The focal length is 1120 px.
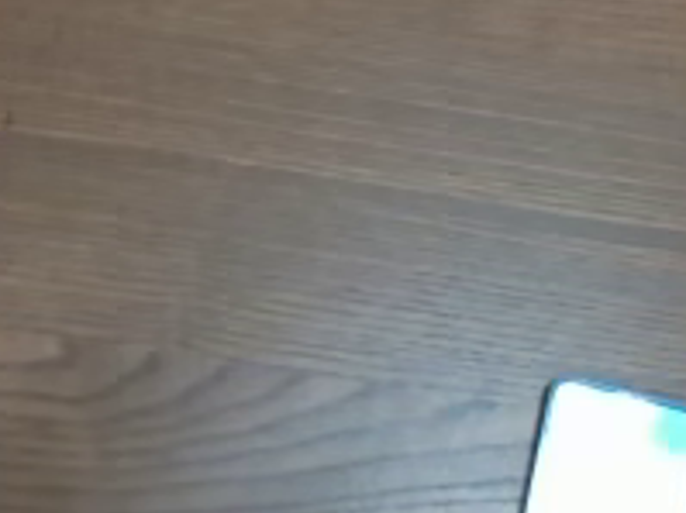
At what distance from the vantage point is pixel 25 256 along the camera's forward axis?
0.490m

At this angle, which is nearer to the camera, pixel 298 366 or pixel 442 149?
pixel 298 366

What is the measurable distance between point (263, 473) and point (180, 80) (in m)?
0.180

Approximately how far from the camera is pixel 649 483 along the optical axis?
1.586 ft

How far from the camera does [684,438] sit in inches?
19.30

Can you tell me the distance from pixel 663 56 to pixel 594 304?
0.134m

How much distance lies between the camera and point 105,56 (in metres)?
0.517

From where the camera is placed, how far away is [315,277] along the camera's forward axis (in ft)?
1.642

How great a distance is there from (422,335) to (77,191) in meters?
0.162

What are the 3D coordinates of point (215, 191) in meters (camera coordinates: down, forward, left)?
(-0.028, 0.506, 0.055)

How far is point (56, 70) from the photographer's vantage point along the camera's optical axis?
1.685 ft

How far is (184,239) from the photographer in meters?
0.499

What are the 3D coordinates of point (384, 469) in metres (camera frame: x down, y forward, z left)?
(0.092, 0.481, -0.019)

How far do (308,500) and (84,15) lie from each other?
239 mm

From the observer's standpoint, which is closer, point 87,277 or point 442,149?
point 87,277

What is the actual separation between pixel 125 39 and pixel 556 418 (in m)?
0.257

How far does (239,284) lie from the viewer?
1.628 ft

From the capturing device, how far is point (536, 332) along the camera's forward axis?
1.655 feet

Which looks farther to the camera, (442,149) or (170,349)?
(442,149)

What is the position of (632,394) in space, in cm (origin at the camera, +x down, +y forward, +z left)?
(6.2, 49.4, -13.1)

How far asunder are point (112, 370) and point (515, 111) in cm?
21.9
